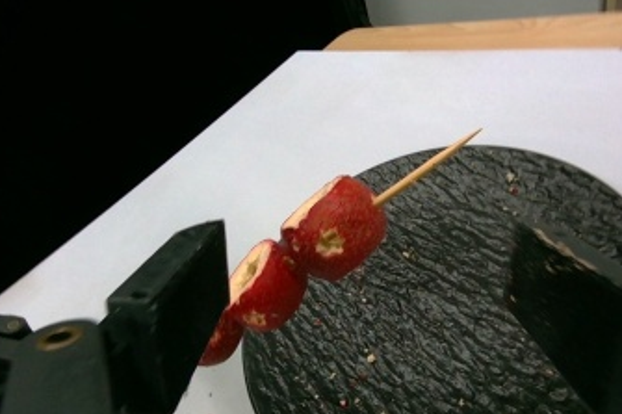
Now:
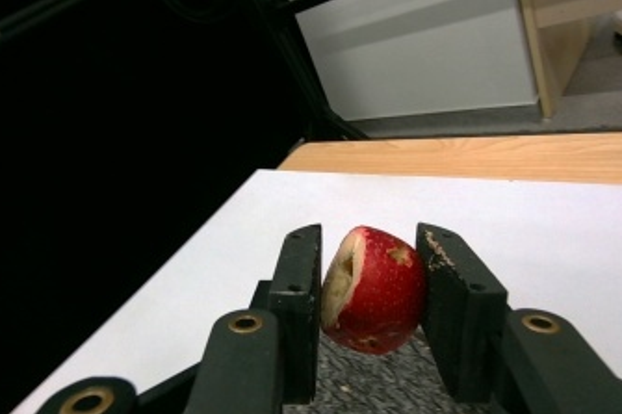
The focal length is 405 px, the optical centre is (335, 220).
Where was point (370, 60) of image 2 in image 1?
out of view
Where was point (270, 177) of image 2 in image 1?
[312, 58]
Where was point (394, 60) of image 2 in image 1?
out of view
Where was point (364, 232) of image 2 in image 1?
moved
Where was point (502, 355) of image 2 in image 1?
on the gripper
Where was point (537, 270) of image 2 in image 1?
out of view
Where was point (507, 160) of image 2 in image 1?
[609, 36]
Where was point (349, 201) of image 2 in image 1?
[408, 78]
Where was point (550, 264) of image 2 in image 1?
out of view
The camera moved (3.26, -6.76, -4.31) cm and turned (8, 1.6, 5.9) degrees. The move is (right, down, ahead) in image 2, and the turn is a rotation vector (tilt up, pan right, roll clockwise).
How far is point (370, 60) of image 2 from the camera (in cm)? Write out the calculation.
In image 1: out of view, so can't triangulate
Estimated depth ≈ 149.2 cm
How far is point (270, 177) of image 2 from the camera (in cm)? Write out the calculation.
In image 1: (312, 58)
Lens distortion: small
Without the rotation = (312, 58) rotated by (-8, -1.6, -5.9) degrees = (289, 124)
Shift in y = 124 - 177 = -53 px
Pixels from centre = 124 - 220 = -96 px
Depth = (focal length · move down - pixels from centre · move ahead) / shift = (405 · (-6.76) - (-96) · (-4.31)) / (-53) = (-2737.8 - 413.76) / (-53) = -3151.56 / (-53) = 59.5 cm
